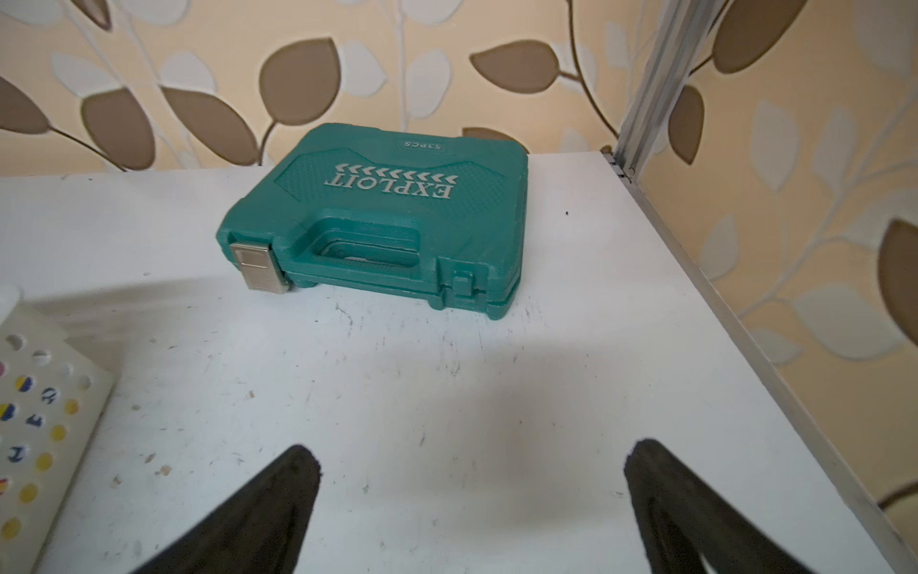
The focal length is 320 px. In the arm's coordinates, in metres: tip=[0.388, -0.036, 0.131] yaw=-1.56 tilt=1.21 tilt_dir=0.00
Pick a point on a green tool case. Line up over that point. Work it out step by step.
Green tool case: pixel (378, 219)
Where the gripper would land: (460, 529)
Gap right in the image ≈ -0.071 m
Gap up in the image ≈ 0.185 m
Image right, in the arm's axes = (cos(yaw), sin(yaw)) = (cos(-1.56), sin(-1.56)) = (0.011, -1.000)
Image up, in the arm's axes = (-sin(yaw), cos(yaw)) = (1.000, 0.011)
Move = gap right · image right + gap up · image up = -0.071 · (0.011, -1.000) + 0.185 · (1.000, 0.011) = (0.184, 0.073) m
New position = tip + move = (0.388, -0.036) + (0.184, 0.073) = (0.572, 0.037) m
Distance to move = √(0.184² + 0.073²) = 0.198 m
Lined up before the move (within 0.02 m)? 0.198 ≥ 0.02, so no
